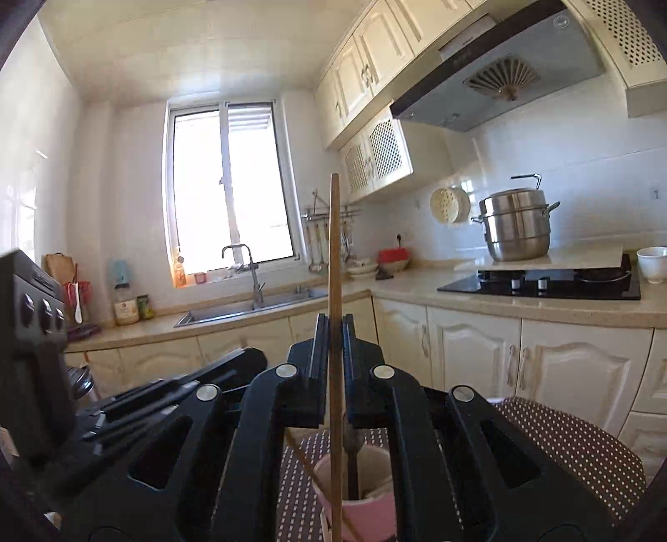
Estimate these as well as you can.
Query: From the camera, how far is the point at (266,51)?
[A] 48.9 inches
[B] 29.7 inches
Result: A
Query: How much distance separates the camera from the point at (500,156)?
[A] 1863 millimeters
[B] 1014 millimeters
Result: B
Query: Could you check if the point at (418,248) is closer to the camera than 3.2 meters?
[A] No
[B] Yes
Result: B
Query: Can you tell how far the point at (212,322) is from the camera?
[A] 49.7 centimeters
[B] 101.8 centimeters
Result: B
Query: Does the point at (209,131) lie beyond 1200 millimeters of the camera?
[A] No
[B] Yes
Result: B
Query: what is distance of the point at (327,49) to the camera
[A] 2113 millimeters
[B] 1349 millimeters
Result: B
